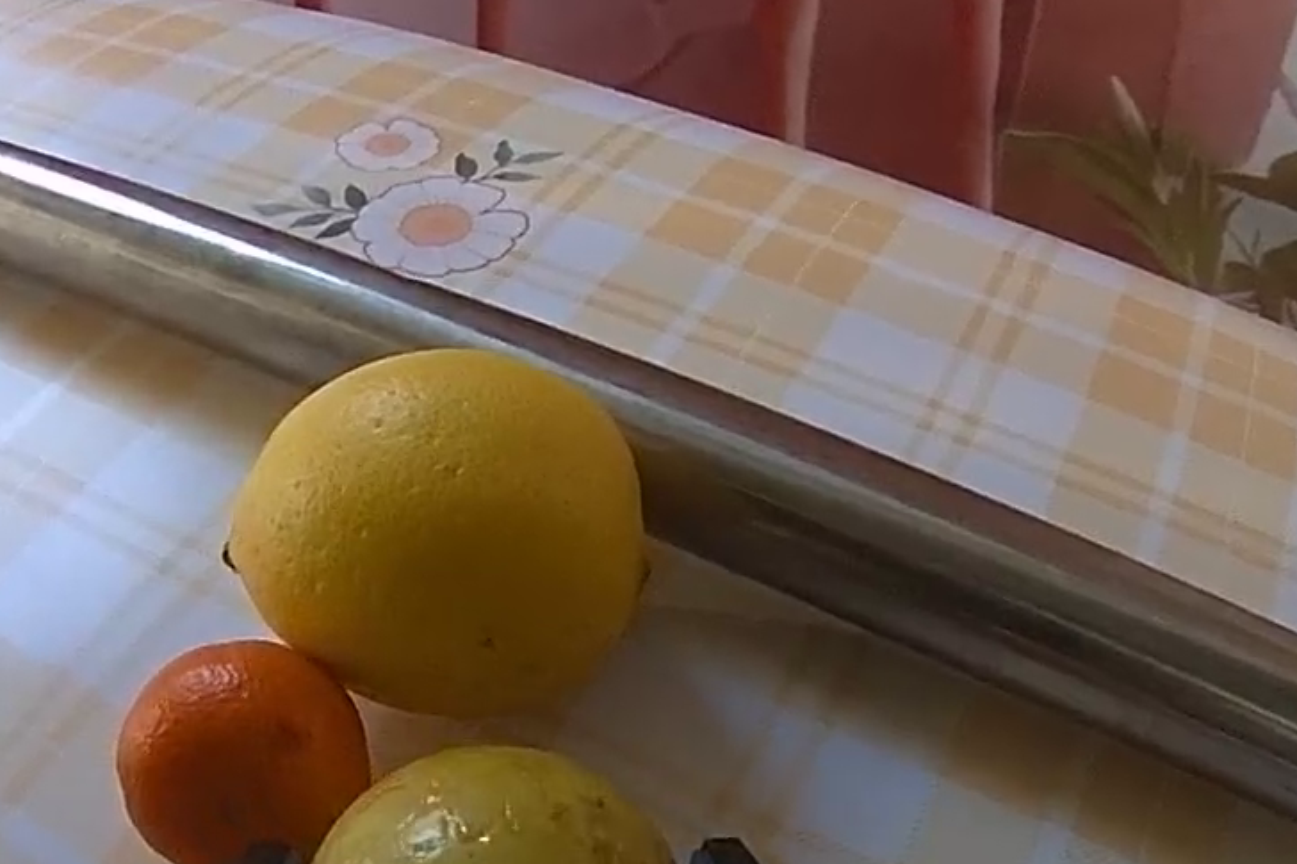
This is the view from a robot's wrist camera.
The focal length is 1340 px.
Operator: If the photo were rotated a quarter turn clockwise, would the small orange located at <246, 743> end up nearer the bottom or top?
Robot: top
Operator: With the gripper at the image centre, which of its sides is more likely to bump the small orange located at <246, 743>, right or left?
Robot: left
